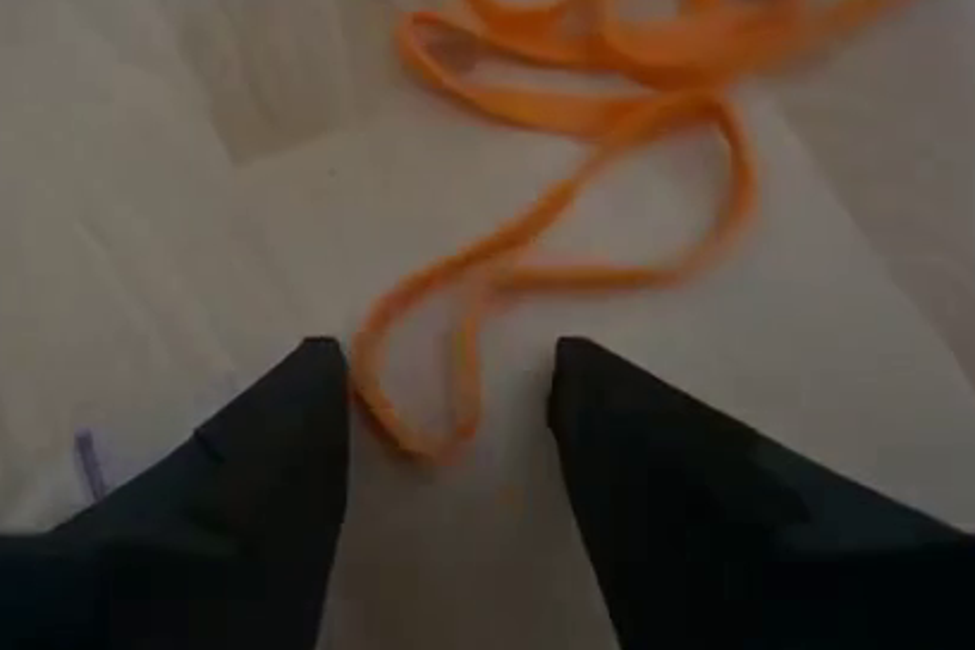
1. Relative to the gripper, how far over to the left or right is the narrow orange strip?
right: 37 mm
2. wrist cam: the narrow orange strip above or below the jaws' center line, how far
up: 40 mm
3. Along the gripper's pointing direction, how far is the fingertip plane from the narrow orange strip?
28 mm
